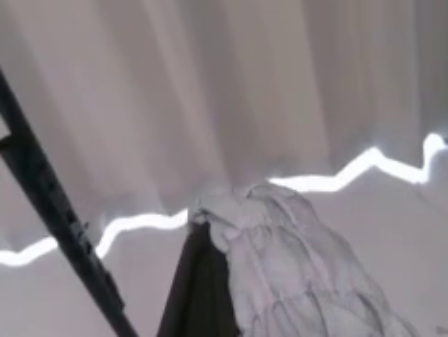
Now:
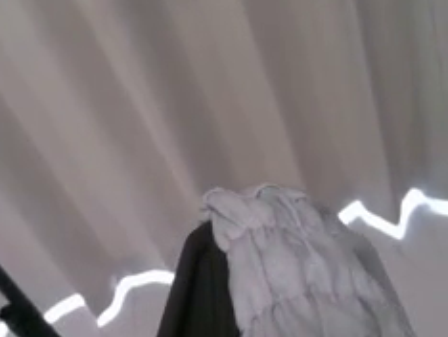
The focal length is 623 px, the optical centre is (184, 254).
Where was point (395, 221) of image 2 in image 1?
[418, 164]
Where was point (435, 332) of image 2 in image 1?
out of view
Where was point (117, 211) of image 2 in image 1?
[116, 135]
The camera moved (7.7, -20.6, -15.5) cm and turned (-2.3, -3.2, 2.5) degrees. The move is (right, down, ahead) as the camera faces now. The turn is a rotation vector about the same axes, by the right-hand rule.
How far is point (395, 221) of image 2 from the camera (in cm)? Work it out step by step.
In image 1: (418, 164)
Lens distortion: small
With the camera's turn undone = (418, 164) rotated by (2.3, 3.2, -2.5) degrees = (456, 125)
Disparity in y = 125 - 221 = -96 px
Pixels from centre = 125 - 254 = -129 px
Depth = (focal length * move down - pixels from centre * move ahead) / disparity = (623 * (-20.6) - (-129) * (-15.5)) / (-96) = (-12833.8 - 1999.5) / (-96) = -14833.3 / (-96) = 154.5 cm
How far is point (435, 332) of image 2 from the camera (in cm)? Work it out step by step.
In image 1: out of view, so can't triangulate
Estimated depth ~ 135.6 cm
